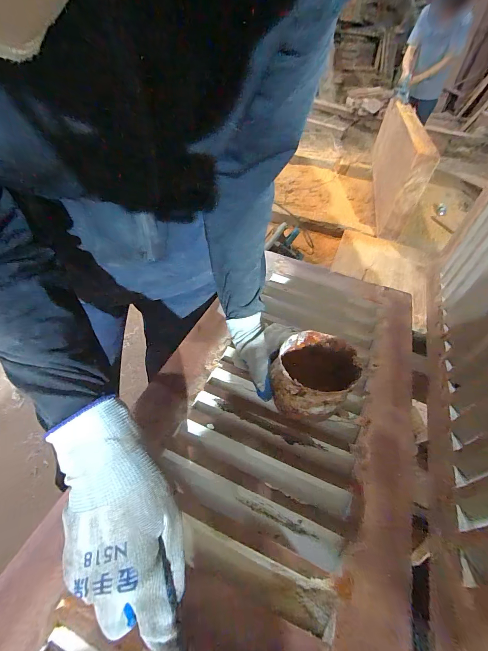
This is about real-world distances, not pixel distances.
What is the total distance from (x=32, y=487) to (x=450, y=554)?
109.9 centimetres

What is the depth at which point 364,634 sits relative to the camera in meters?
0.23

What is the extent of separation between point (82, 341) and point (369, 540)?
0.33 metres

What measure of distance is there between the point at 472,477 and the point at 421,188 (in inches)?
74.58

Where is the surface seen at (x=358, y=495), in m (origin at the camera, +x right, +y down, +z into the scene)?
(0.120, 0.178, 0.303)

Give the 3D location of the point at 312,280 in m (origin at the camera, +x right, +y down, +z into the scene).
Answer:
(0.134, -0.089, 0.564)

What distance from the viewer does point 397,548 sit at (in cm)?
27.3

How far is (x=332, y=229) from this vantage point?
81.66 inches

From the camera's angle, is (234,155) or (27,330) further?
(234,155)

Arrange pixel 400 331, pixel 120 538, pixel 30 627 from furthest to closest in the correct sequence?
pixel 400 331, pixel 30 627, pixel 120 538

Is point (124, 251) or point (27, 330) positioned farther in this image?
point (124, 251)

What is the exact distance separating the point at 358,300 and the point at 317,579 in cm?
41.8

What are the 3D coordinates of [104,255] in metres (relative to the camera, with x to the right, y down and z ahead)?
(-0.181, -0.091, 0.373)

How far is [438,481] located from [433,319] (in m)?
0.30

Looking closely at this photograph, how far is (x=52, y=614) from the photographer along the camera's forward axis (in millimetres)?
231

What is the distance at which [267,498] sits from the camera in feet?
0.97

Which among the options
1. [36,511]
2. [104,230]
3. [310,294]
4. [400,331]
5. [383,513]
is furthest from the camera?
[36,511]

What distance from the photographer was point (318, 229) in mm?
2102

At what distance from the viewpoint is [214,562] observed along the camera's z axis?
0.27 metres

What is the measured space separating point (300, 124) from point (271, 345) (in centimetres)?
24.4

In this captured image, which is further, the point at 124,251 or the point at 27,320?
the point at 124,251

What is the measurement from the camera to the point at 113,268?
0.40 meters

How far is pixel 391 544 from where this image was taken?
273 millimetres
